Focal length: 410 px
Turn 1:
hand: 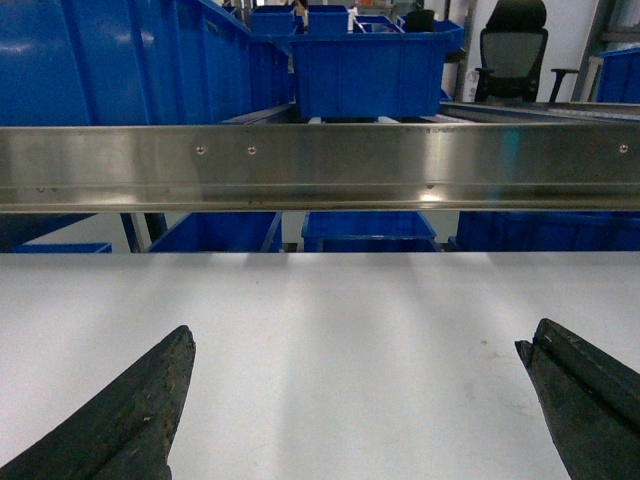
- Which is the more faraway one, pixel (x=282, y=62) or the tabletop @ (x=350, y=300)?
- pixel (x=282, y=62)
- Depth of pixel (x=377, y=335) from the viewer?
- about 41 centimetres
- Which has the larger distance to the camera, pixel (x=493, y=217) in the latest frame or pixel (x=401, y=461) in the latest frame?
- pixel (x=493, y=217) in the latest frame
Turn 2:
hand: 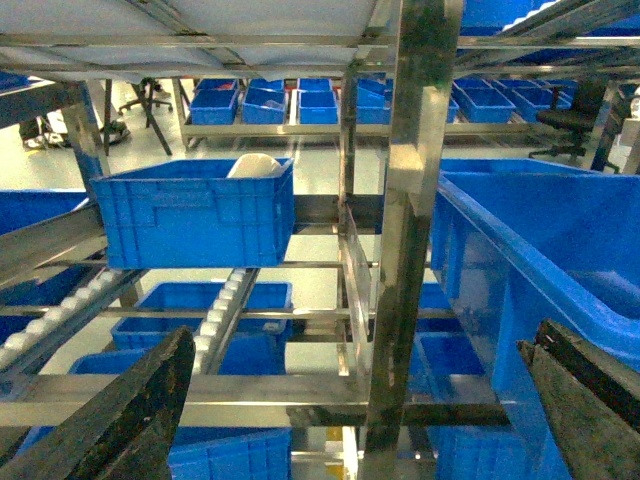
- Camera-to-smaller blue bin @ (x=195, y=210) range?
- about 68 centimetres
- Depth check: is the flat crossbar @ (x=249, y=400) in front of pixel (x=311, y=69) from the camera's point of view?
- yes
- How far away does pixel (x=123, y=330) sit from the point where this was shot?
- about 98 centimetres
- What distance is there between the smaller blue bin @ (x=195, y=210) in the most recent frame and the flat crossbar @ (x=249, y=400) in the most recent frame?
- about 37 centimetres
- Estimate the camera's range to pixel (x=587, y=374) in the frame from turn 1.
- about 8 centimetres
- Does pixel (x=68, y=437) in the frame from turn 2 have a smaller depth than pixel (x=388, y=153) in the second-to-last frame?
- yes
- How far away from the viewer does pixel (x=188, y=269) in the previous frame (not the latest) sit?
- about 52 centimetres
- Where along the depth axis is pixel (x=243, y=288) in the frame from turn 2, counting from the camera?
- about 70 centimetres
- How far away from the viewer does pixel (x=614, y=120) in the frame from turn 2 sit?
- about 100 centimetres
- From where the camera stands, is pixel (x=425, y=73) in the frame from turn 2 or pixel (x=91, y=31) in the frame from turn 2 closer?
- pixel (x=425, y=73) in the frame from turn 2
